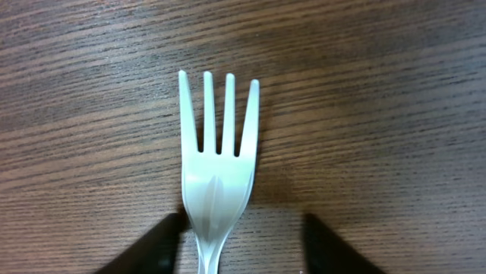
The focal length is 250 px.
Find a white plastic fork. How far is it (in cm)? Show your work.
Position in the image: (218, 174)
Opposite edges: (182, 172), (254, 170)
Apparent size = sqrt((254 - 182)^2 + (172 - 170)^2) = 72 px
Physical size ≈ 2.6 cm
Depth = focal length * physical size / apparent size = 250 * 2.6 / 72 = 9.0 cm
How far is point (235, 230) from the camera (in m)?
0.10
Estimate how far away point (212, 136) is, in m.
0.09
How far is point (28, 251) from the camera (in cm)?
11.0
